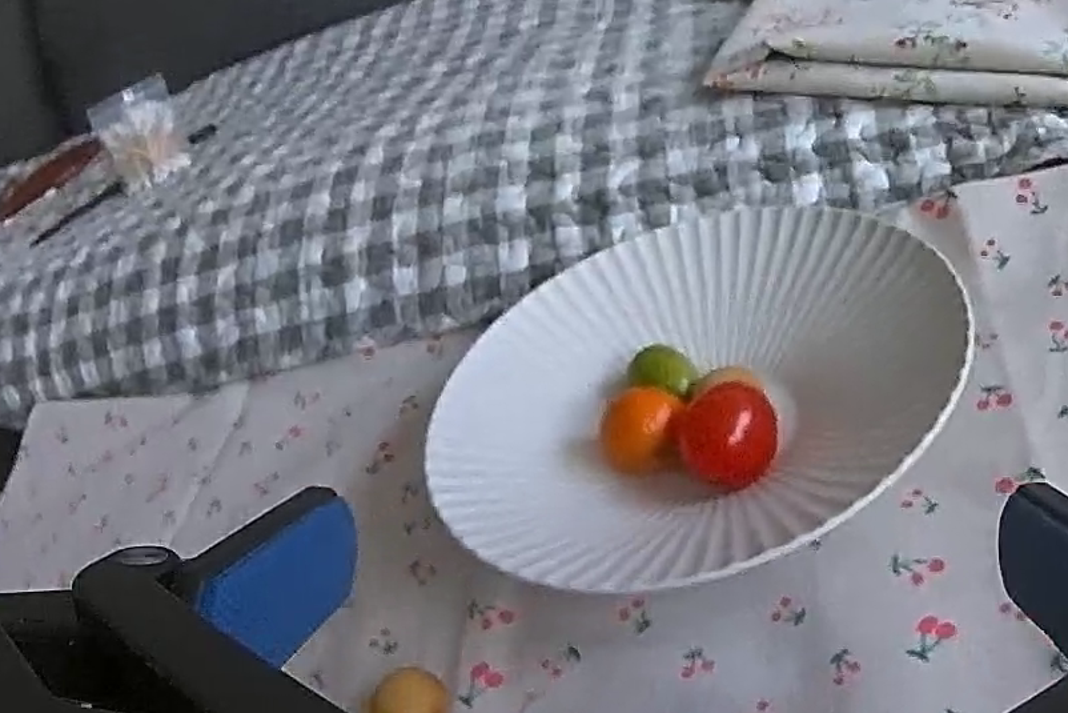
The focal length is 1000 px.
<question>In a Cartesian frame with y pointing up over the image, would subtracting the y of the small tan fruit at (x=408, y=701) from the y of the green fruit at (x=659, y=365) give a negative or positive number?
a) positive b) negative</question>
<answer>a</answer>
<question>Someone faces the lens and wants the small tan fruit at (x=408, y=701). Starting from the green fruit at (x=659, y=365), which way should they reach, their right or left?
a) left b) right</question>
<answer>b</answer>
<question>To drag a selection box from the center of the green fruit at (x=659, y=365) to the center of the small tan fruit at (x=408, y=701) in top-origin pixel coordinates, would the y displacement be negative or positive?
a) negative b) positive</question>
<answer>b</answer>
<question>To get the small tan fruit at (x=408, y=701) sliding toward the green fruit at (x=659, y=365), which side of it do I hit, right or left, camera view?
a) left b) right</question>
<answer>a</answer>
